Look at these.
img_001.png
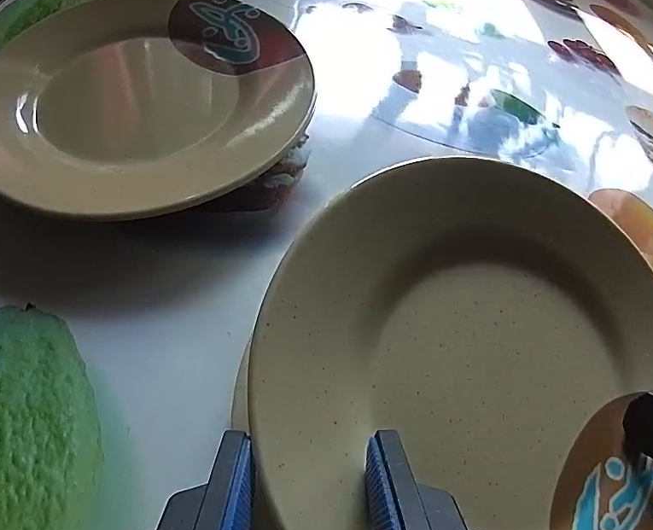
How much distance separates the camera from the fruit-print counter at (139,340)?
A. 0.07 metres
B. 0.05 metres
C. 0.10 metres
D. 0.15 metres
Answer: D
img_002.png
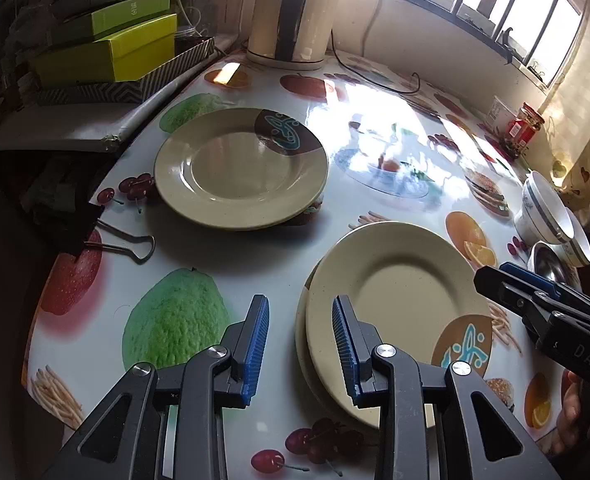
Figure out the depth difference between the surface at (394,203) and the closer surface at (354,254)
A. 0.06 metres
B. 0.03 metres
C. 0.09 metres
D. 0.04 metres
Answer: A
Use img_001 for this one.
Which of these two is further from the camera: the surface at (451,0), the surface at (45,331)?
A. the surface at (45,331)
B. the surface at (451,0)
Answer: B
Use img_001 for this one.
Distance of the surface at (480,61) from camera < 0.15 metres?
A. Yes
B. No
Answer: B
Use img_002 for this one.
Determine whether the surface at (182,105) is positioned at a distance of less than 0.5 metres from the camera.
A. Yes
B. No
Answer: A
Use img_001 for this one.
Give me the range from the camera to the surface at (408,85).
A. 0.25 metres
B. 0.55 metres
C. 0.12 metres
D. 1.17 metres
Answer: A
